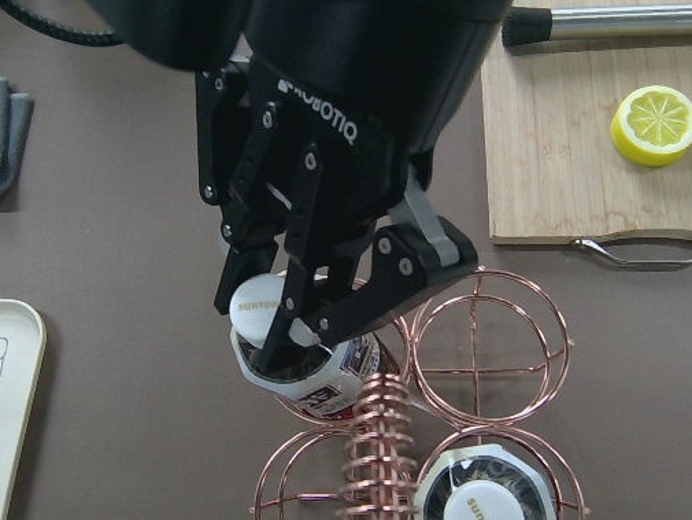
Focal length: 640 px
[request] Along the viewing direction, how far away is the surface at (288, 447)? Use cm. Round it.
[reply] The depth is 46 centimetres.
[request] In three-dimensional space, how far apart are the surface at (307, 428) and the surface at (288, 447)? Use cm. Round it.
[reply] 2 centimetres
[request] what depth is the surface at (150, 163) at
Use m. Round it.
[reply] 0.55 metres from the camera.
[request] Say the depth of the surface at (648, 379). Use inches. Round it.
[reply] Close to 18 inches.
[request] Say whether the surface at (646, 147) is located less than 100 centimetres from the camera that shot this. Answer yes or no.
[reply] Yes.
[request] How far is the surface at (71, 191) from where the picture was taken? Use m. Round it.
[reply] I'd say 0.55 metres.
